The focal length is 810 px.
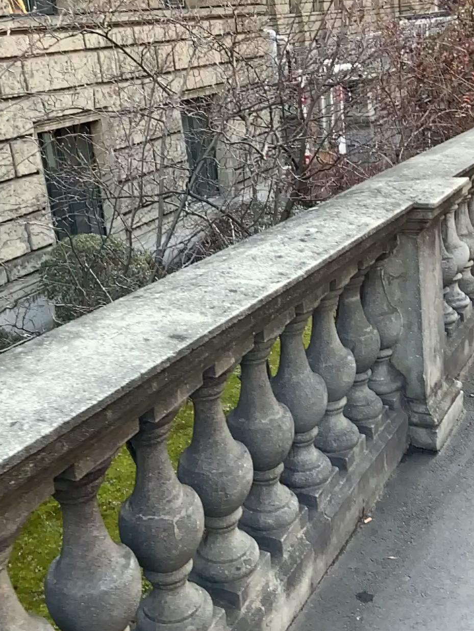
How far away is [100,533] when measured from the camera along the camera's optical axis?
174 centimetres

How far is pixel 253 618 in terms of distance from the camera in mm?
2247

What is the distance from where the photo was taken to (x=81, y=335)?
66.1 inches

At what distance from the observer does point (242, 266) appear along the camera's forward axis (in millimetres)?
2149

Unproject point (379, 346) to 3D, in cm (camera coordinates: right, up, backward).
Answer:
(56, -12, -316)

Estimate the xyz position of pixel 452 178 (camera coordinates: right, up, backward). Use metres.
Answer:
(0.90, 0.57, -3.33)

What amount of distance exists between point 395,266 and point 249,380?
3.87 ft

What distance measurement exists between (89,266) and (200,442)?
946mm

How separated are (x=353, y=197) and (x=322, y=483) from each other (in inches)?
40.5

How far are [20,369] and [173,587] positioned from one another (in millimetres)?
786

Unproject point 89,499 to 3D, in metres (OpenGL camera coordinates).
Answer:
(-0.30, -0.37, -1.68)

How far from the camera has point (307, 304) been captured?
97.9 inches

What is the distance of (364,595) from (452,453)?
0.94 metres

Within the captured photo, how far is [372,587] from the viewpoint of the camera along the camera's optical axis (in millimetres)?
2520

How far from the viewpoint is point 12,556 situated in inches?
87.3

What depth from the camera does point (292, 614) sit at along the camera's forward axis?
7.89 ft

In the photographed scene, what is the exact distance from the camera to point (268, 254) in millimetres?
2248
